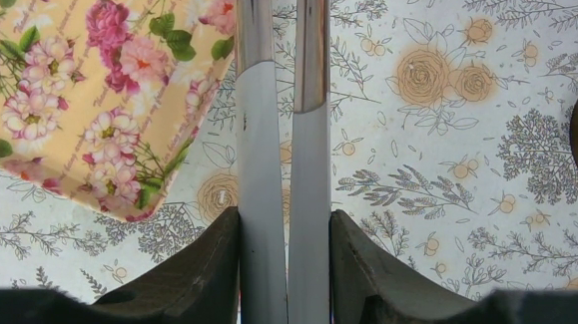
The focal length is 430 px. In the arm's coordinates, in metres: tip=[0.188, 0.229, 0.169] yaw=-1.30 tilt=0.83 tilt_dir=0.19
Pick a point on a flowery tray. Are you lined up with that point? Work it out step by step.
Flowery tray: at (47, 42)
Where the gripper would land if lowered vertically: (286, 220)
Gap right in the image ~ -0.150 m
Gap up in the image ~ 0.098 m
Image right, in the arm's axes = (cos(yaw), sin(yaw)) = (cos(-1.30), sin(-1.30)) = (0.267, -0.964)
Image up, in the arm's axes = (-sin(yaw), cos(yaw)) = (0.964, 0.267)
Move = gap right * image right + gap up * image up = -0.150 * (0.267, -0.964) + 0.098 * (0.964, 0.267) = (0.054, 0.171) m
Target = tip + move = (0.188, 0.229) + (0.054, 0.171) = (0.242, 0.400) m
Length of the move = sqrt(0.054**2 + 0.171**2) = 0.179 m
Lined up (within 0.02 m)? 0.179 >= 0.02, so no
